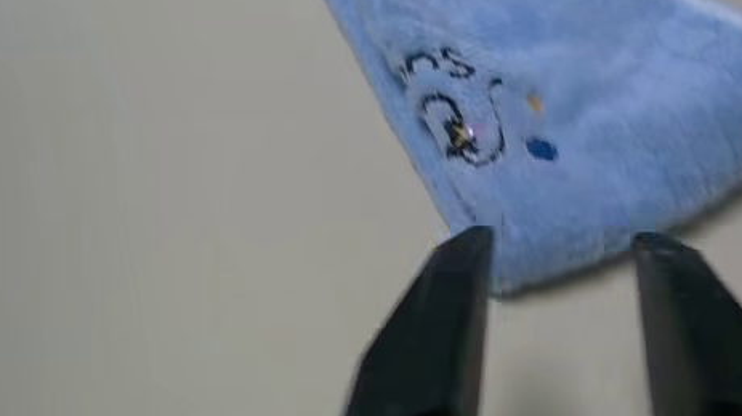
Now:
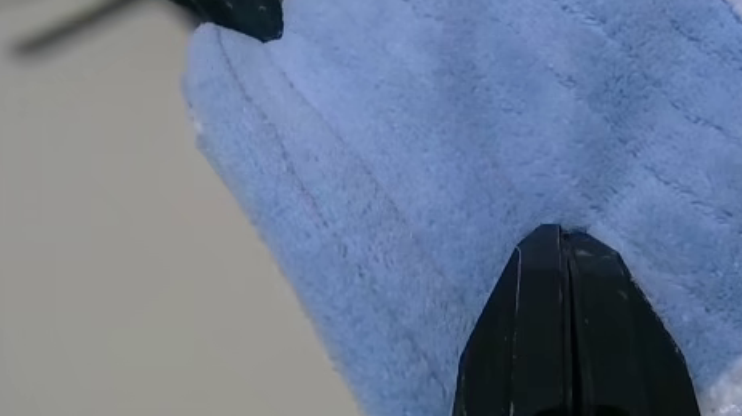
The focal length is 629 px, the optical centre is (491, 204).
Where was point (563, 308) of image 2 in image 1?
on the gripper
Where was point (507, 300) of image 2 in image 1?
on the gripper
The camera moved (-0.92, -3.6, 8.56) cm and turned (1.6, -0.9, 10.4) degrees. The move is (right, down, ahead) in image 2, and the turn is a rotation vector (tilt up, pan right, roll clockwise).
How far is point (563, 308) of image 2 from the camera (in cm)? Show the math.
In image 1: it moves with the camera, so can't triangulate
Depth by eye ≈ 10.1 cm
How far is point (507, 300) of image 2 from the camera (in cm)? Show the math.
In image 1: it moves with the camera, so can't triangulate
Depth by eye ≈ 10.6 cm
